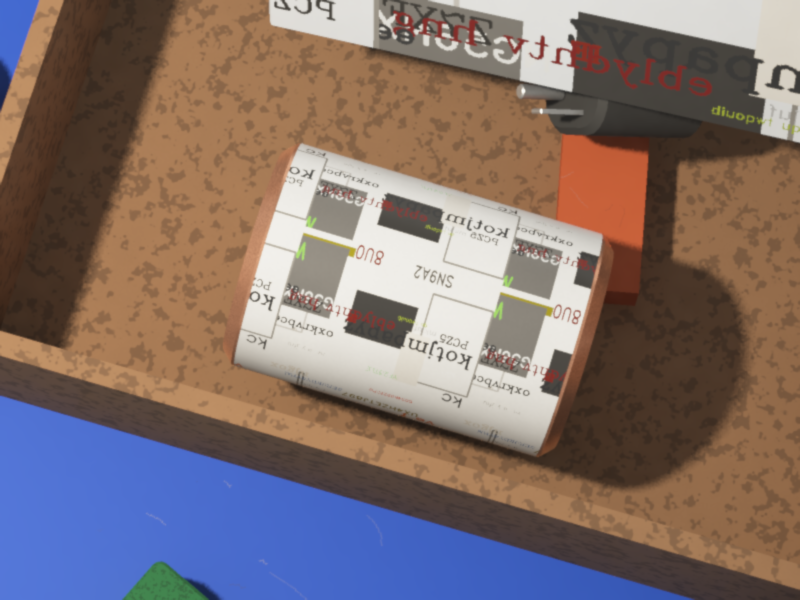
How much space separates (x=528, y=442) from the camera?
3.017 feet

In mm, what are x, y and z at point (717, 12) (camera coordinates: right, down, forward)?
(96, -87, 886)

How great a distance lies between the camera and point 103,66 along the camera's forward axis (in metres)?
1.007

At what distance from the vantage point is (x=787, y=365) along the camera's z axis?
0.981 meters

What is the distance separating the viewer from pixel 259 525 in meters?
0.972

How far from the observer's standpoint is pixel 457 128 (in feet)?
3.285

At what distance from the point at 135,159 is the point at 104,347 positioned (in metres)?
0.066

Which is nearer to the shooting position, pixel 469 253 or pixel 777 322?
pixel 469 253

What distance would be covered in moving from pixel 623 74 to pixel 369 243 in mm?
96

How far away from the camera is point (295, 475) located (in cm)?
96.2

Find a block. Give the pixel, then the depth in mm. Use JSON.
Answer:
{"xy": [607, 201], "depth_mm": 977}

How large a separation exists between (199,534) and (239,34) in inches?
6.83

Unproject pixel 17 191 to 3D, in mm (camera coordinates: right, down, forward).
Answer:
(-124, -35, 950)

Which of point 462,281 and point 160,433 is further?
point 160,433

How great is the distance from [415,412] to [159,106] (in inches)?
6.14

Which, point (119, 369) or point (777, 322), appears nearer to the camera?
point (119, 369)

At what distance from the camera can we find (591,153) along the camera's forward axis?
3.217ft

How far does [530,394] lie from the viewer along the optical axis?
35.62 inches
